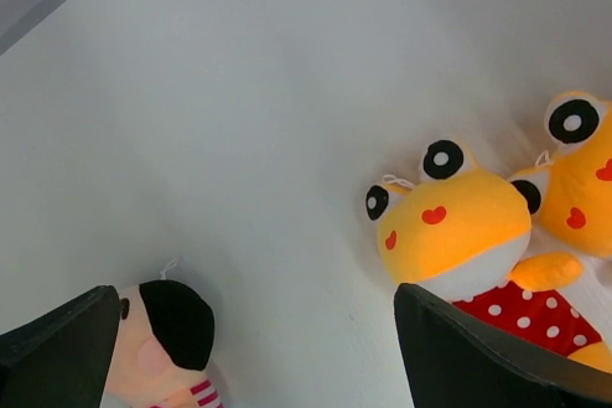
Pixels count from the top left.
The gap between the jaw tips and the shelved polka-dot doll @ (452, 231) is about 22.3 cm.
